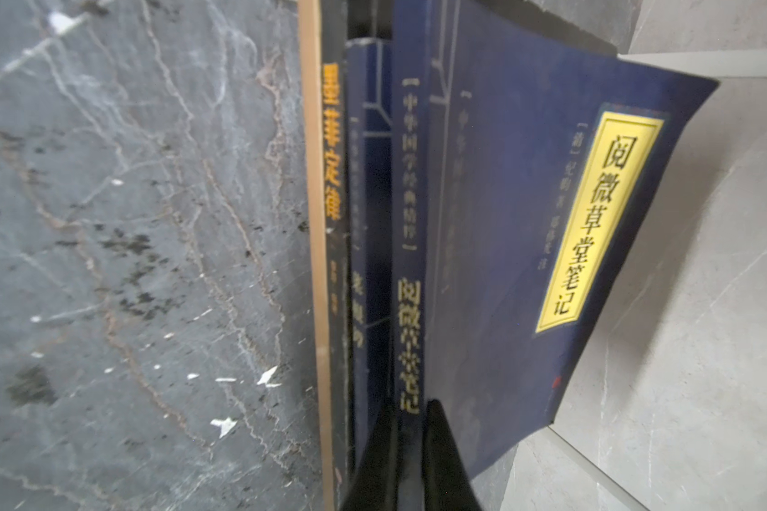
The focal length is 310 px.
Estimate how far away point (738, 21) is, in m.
0.25
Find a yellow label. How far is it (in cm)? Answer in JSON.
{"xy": [625, 138], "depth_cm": 11.7}
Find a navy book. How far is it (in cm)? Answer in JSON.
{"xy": [537, 128], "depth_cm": 9.3}
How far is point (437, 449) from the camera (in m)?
0.07
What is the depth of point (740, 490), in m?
0.30
